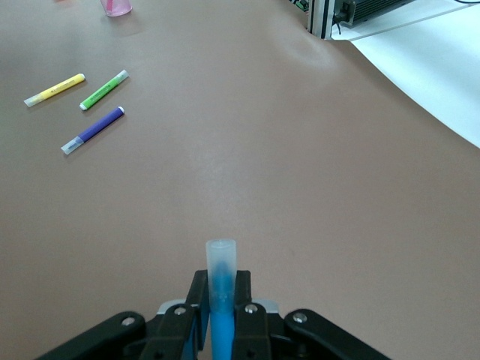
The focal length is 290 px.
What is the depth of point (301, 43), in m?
0.648
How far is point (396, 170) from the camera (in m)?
0.408
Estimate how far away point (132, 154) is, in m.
0.486
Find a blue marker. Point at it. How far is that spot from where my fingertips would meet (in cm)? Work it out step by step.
Where the fingertips would meet: pixel (222, 286), depth ≈ 16.4 cm
Blue marker: pixel (118, 112), depth ≈ 54.6 cm
Forward = object depth - fingertip depth = 54.6 - 16.4 = 38.2 cm
Right of the fingertips ≈ -22.1 cm
Down from the fingertips ≈ -19.0 cm
Distance = sqrt(forward^2 + right^2 + down^2) = sqrt(38.2^2 + (-22.1)^2 + (-19.0)^2) = 48.0 cm
